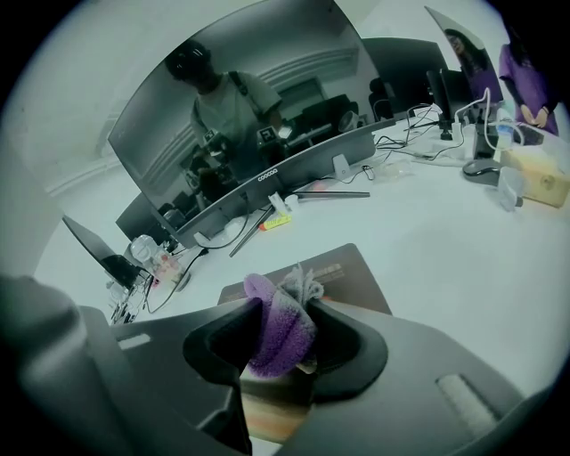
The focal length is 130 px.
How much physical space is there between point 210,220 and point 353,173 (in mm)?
490

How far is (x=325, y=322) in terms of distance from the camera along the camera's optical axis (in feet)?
0.25

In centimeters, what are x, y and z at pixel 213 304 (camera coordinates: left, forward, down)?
(13.3, 21.5, 13.8)

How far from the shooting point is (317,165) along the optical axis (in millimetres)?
356

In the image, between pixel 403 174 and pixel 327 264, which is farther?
pixel 403 174

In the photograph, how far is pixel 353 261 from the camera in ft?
0.49

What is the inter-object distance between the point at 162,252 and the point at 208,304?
0.712 ft

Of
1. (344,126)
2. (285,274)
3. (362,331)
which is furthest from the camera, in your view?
(344,126)

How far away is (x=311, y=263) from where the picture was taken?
183mm

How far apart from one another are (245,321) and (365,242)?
166mm

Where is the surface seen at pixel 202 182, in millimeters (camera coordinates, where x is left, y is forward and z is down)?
(182, 261, -106)

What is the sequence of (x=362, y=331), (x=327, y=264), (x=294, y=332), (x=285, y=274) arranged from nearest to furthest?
1. (x=362, y=331)
2. (x=294, y=332)
3. (x=327, y=264)
4. (x=285, y=274)

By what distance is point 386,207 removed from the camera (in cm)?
18.8

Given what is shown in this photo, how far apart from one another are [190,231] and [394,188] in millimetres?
650

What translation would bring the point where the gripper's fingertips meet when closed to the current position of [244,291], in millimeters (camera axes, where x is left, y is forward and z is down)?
(58, 93, 45)

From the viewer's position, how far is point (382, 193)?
21.6 cm

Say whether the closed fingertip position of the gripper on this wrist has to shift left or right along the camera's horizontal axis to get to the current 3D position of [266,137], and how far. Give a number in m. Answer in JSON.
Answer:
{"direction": "left", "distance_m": 0.027}

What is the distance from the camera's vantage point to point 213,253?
384 millimetres

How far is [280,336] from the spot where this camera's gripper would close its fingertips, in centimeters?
3.5

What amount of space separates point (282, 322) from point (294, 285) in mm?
31

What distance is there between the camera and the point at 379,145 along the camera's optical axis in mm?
397

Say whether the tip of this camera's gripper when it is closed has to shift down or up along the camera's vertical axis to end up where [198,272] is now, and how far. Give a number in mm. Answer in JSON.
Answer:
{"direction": "down", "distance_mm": 69}

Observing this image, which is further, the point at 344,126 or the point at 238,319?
the point at 344,126

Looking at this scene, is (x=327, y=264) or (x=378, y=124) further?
(x=378, y=124)

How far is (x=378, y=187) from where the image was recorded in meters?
0.23

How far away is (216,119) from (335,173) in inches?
12.77

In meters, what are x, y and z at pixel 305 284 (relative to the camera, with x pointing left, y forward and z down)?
(-0.017, 0.108, 0.046)
